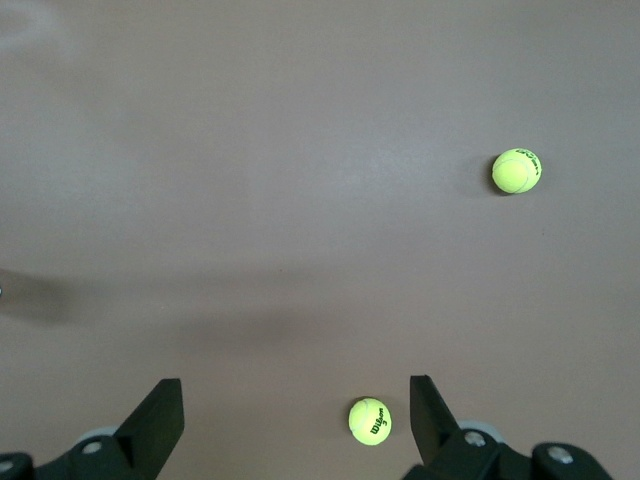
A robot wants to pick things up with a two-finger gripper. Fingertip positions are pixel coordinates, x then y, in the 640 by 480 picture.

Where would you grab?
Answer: [[343, 423], [395, 414]]

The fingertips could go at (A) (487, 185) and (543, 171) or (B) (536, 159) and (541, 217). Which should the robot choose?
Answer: A

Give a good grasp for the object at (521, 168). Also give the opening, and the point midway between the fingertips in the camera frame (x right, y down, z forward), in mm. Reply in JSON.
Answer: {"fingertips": [[509, 144], [518, 199]], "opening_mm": 85, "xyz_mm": [293, -106, 587]}

